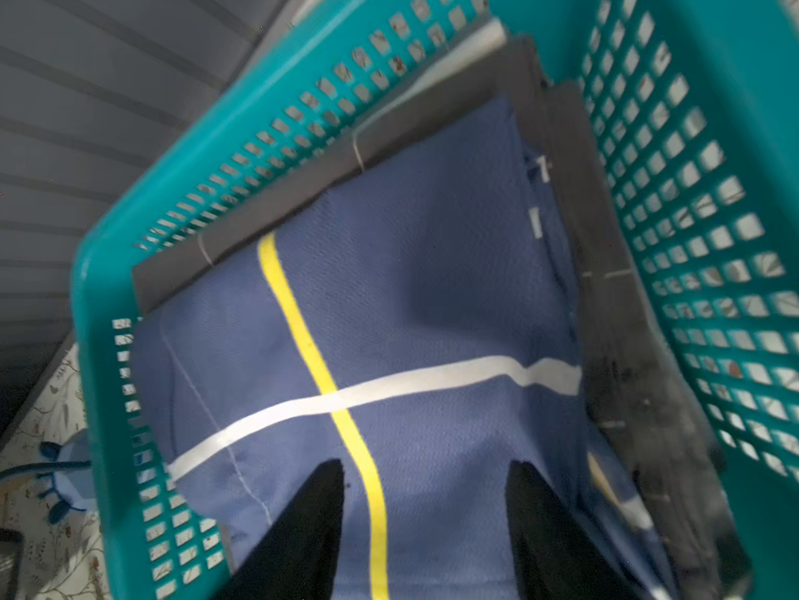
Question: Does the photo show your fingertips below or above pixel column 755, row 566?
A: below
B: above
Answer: B

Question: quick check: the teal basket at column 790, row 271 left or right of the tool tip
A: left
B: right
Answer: B

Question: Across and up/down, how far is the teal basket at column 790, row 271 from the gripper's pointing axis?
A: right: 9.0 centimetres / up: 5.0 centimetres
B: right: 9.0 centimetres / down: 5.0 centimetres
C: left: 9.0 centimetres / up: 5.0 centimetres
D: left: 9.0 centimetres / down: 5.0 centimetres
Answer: A

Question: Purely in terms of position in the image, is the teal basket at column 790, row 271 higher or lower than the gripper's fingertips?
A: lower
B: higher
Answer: B

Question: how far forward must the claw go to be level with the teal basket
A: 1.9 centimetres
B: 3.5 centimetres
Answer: A

